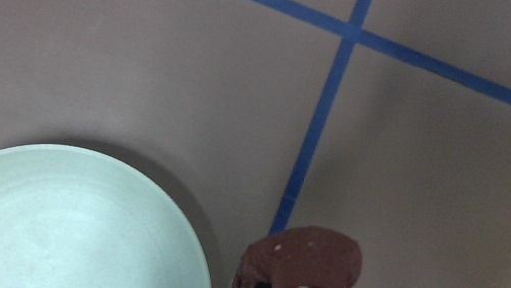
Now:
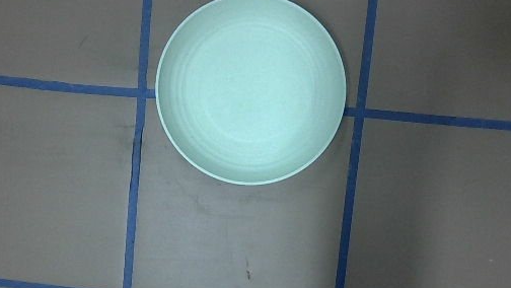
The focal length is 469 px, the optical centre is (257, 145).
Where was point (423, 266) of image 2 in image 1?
out of view
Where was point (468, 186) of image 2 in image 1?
out of view
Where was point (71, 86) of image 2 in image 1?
out of view
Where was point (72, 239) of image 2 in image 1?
out of view
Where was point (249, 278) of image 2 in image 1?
out of view
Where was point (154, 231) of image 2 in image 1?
out of view
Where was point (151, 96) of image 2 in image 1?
out of view
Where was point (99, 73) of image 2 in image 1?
out of view
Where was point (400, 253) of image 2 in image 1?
out of view
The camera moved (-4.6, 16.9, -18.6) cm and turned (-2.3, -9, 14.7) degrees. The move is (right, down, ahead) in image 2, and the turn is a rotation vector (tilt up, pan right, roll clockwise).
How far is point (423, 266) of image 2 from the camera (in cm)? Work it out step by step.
Match in image 1: out of view, so can't triangulate
Depth by eye ≈ 52.1 cm
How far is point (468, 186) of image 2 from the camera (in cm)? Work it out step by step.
Match in image 1: out of view, so can't triangulate
Depth by eye ≈ 51.0 cm
